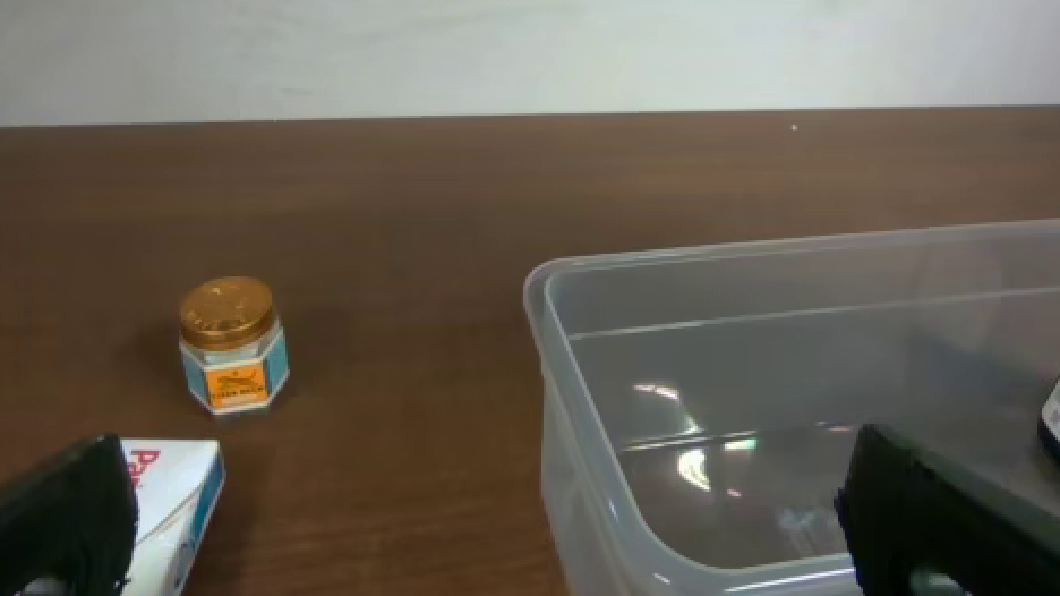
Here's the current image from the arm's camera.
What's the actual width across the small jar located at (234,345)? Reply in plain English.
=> 4.1 cm or so.
